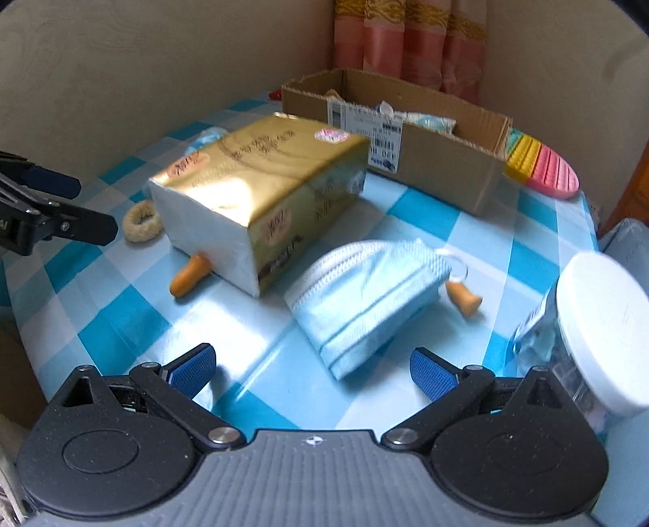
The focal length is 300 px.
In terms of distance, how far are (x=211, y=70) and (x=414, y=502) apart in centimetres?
51.1

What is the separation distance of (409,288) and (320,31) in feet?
2.064

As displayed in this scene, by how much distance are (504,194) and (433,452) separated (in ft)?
1.068

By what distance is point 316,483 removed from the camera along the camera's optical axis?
42 millimetres

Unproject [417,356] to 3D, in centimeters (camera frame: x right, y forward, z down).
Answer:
(4.9, 13.5, 3.7)

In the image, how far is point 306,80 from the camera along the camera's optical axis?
0.941 feet

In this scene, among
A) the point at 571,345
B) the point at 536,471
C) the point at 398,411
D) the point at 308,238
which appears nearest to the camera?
the point at 536,471

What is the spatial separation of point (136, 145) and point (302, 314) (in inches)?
13.87

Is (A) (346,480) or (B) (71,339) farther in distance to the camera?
(B) (71,339)

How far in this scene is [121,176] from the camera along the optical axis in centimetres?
29.3

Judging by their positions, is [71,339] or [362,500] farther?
[71,339]

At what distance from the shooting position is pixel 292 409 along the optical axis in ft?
0.464

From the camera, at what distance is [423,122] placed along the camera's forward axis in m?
0.303

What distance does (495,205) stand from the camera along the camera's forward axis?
0.265m

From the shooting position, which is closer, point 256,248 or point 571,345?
point 571,345

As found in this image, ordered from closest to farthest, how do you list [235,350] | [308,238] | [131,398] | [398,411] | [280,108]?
[131,398], [398,411], [235,350], [308,238], [280,108]

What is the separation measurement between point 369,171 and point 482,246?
0.131 meters

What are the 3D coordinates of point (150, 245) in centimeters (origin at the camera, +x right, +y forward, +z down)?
(-13.2, 21.5, -2.7)

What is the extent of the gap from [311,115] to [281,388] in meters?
0.251

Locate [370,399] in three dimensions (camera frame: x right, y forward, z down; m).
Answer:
(0.028, 0.145, 0.063)

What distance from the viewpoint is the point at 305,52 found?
19.48 inches

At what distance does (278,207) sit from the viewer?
0.509 ft

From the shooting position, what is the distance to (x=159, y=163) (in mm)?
305
